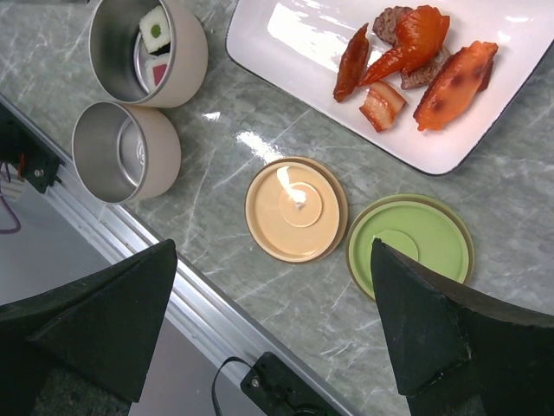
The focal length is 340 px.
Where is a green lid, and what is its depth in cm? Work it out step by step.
Position in the image: (416, 224)
Edge pixels: (347, 252), (468, 232)
Span in pixels = √((468 − 347)² + (252 − 232)²) = 123 px
Real span ≈ 10.8 cm
Distance = focal length × real span / span in pixels = 340 × 10.8 / 123 = 29.9 cm
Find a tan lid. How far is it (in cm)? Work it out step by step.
Position in the image: (295, 220)
Edge pixels: (296, 158), (296, 262)
Span in pixels = 262 − 158 = 104 px
Real span ≈ 10.8 cm
Distance = focal length × real span / span in pixels = 340 × 10.8 / 104 = 35.3 cm
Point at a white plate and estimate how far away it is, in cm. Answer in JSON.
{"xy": [291, 42], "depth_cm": 32.7}
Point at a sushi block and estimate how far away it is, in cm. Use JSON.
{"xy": [152, 25], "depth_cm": 36.7}
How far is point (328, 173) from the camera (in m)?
0.338
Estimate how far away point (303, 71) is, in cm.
32.3
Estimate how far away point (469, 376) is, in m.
0.069
